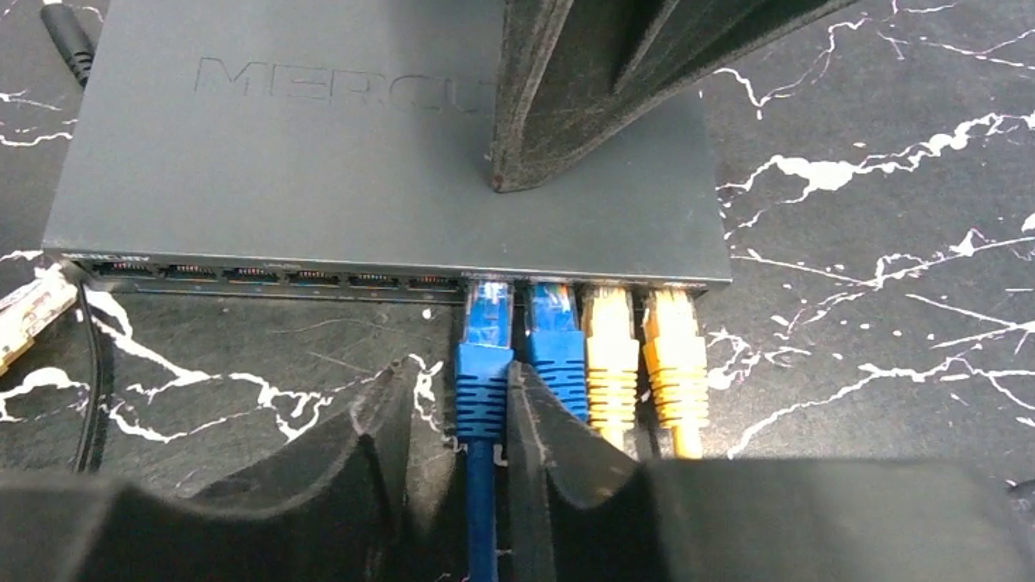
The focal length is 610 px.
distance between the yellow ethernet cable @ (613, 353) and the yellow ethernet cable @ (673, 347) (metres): 0.016
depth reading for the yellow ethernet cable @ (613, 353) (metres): 0.148
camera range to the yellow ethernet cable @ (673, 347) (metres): 0.151
